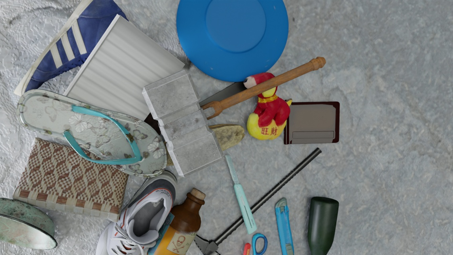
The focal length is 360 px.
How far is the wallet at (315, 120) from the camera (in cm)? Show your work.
Opposite edges: (284, 129), (339, 129)
Actual size across the line of sight ≈ 11.4 cm
Apparent size = 339 - 284 = 55 px
Distance from the camera = focal length × actual size / apparent size = 360 × 11.4 / 55 = 74.6 cm
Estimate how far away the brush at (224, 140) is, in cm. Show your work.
Opposite edges: (166, 153), (244, 130)
Actual size across the line of sight ≈ 15.7 cm
Apparent size = √((244 - 166)² + (153 - 130)²) = 81 px
Distance from the camera = focal length × actual size / apparent size = 360 × 15.7 / 81 = 69.8 cm
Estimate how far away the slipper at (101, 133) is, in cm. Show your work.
Opposite edges: (16, 107), (166, 157)
Actual size across the line of sight ≈ 26.7 cm
Apparent size = √((166 - 16)² + (157 - 107)²) = 158 px
Distance from the camera = focal length × actual size / apparent size = 360 × 26.7 / 158 = 60.8 cm
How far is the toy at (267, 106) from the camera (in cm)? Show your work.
Opposite edges: (266, 72), (266, 140)
Actual size across the line of sight ≈ 13.2 cm
Apparent size = 140 - 72 = 68 px
Distance from the camera = focal length × actual size / apparent size = 360 × 13.2 / 68 = 69.9 cm
